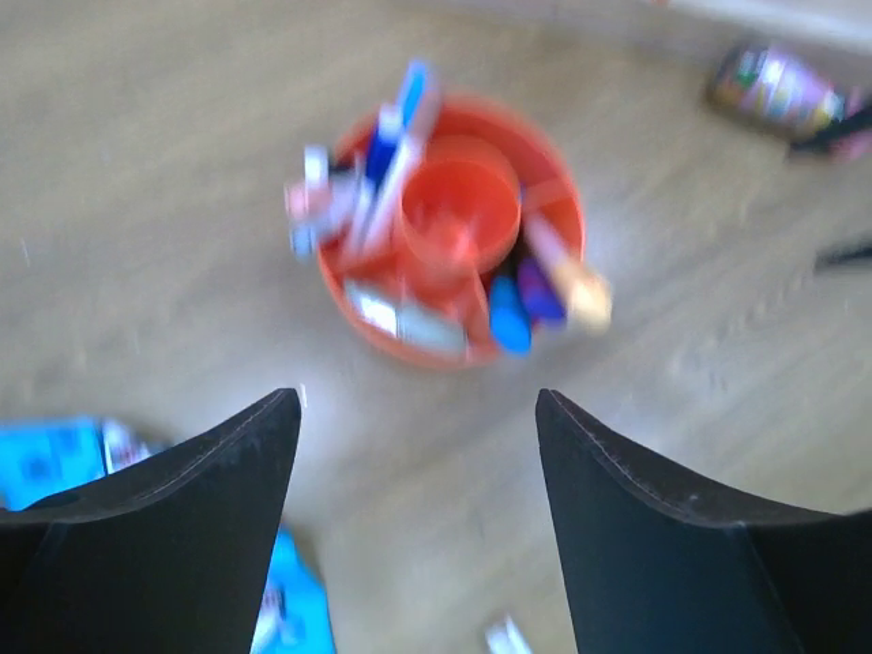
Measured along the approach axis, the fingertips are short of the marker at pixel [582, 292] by 8 centimetres.
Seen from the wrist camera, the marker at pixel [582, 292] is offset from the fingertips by 7 centimetres to the right.
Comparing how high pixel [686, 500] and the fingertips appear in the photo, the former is lower.
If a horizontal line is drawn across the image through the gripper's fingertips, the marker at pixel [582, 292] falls above it.
